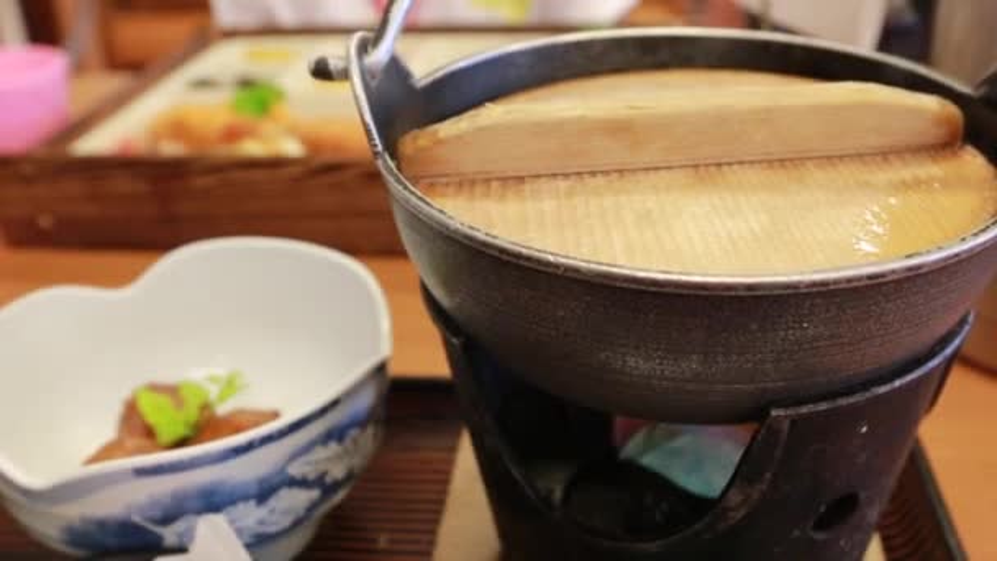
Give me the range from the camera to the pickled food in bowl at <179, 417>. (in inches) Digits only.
16.4
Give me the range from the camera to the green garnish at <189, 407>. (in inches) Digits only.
16.5
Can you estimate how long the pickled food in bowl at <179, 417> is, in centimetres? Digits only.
5.5
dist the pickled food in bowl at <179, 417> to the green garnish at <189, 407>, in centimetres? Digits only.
0.4
